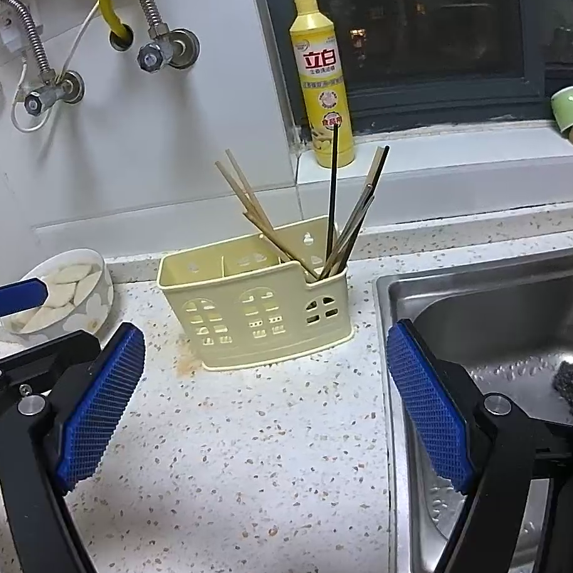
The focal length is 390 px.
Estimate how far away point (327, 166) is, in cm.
54.8
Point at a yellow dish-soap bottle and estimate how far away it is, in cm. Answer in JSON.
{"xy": [315, 46], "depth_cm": 44.4}
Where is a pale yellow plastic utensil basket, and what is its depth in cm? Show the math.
Pixel: (249, 309)
Edge pixels: (179, 319), (346, 277)
Span in the image = √((346 - 179)² + (319 - 277)²) = 172 px
Real span ≈ 18.5 cm
Distance from the camera = focal length · real span / span in the image = 390 · 18.5 / 172 = 41.9 cm
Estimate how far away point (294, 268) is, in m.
0.372
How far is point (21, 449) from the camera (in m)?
0.058
